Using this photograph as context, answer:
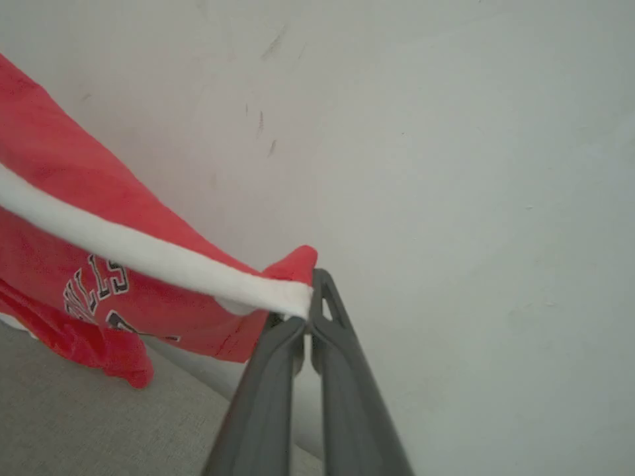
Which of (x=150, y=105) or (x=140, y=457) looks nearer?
(x=140, y=457)

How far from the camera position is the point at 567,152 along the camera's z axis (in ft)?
0.758

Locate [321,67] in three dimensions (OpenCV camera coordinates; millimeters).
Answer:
(3, -132, 264)

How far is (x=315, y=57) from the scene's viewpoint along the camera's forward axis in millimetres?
263

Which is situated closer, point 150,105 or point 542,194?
point 542,194

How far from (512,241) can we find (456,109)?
111 mm

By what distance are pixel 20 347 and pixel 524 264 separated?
1.275 feet

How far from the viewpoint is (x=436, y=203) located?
0.270m

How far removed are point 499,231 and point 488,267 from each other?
0.032 metres

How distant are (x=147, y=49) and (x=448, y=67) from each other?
25.8cm

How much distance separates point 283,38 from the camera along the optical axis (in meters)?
0.266

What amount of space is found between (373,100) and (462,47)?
6.7 cm

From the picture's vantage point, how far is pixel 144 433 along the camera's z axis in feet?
0.692

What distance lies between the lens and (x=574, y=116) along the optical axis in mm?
224

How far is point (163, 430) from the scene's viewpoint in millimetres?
219

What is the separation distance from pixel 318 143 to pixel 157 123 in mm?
168

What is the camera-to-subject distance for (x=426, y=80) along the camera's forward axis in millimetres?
245

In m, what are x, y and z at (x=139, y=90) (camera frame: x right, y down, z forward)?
(-0.171, -0.141, 0.320)

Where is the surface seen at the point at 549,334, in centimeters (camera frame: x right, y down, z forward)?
(20.0, 8.3, 27.5)

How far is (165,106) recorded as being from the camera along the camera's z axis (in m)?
0.317

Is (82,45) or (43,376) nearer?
(43,376)
